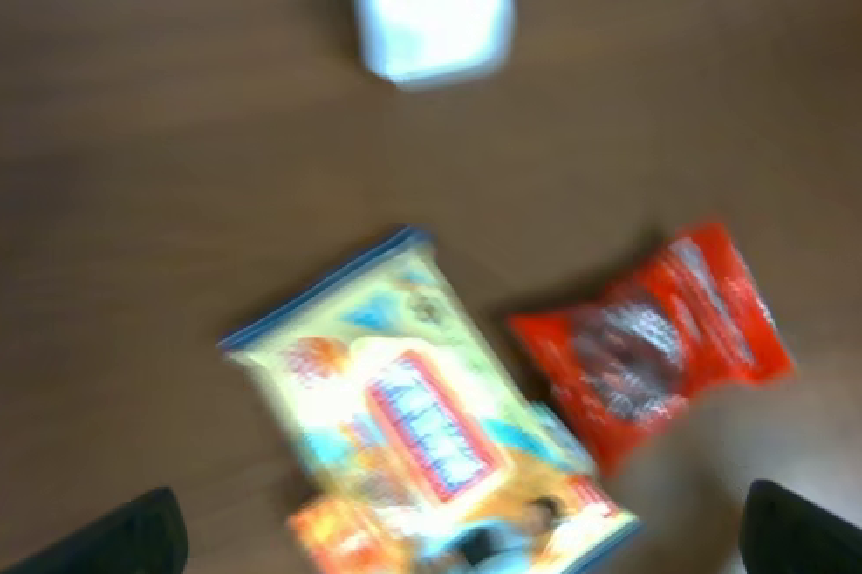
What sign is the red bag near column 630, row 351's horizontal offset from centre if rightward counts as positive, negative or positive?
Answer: positive
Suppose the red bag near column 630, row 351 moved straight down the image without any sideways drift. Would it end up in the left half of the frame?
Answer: no
